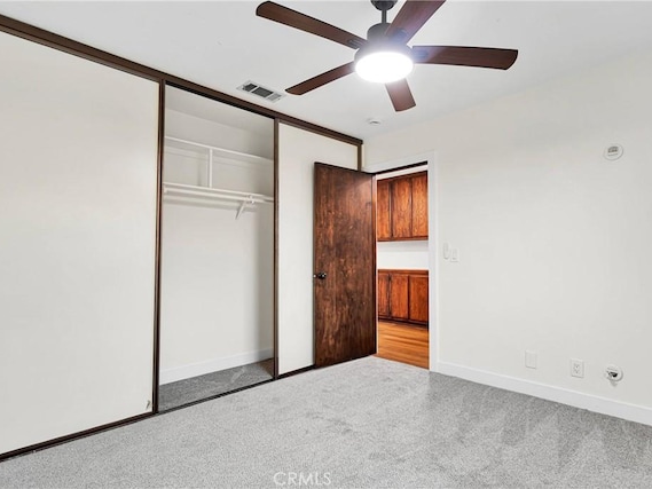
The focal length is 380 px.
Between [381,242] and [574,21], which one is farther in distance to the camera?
[381,242]

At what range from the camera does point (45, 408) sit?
2.27 metres

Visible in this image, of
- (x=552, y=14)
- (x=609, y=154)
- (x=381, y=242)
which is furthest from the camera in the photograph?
(x=381, y=242)

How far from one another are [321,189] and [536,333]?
7.45 feet

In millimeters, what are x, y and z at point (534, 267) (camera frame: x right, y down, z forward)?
(1624, 178, 2919)

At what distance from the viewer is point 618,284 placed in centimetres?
250

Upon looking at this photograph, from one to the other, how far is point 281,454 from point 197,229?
223 cm

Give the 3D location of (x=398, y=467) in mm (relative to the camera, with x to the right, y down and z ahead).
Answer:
(370, 1138, 1943)

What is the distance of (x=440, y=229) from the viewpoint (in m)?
3.56

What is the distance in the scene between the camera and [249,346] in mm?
4016

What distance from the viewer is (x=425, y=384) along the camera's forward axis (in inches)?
126

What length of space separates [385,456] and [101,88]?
2.81m

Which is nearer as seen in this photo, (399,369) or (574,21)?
(574,21)

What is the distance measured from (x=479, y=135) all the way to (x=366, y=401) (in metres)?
2.40

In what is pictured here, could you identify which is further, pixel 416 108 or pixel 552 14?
pixel 416 108

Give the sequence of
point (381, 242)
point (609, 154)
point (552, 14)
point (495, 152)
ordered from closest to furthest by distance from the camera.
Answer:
point (552, 14)
point (609, 154)
point (495, 152)
point (381, 242)

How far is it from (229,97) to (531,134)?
2449 millimetres

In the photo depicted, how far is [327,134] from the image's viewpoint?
397 cm

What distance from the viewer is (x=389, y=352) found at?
4332mm

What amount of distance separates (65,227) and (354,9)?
81.8 inches

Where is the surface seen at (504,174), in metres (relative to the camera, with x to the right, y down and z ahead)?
(1.48, -0.58, 3.12)

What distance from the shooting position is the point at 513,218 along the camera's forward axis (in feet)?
10.0

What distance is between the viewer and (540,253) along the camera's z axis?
2.89 m
